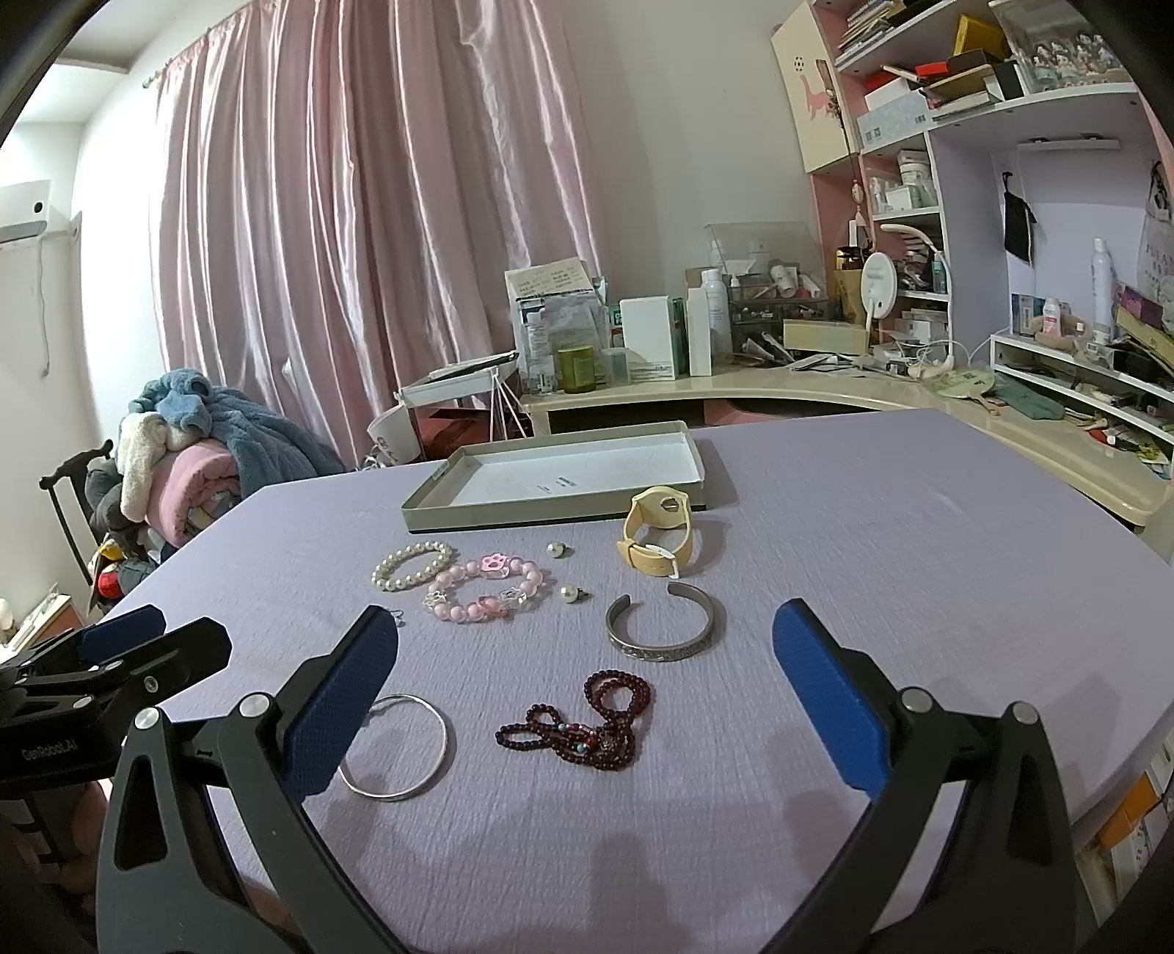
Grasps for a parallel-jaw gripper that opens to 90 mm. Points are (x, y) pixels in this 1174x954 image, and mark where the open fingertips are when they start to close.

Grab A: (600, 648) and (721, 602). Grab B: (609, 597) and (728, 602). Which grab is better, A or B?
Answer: A

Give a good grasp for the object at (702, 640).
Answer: [[589, 630], [732, 618]]

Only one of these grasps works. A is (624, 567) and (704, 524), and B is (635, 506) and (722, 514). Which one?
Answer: A

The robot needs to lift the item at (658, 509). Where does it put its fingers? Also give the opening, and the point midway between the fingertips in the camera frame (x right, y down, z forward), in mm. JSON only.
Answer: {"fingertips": [[613, 538], [708, 546]], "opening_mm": 76, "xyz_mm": [55, 49, 339]}

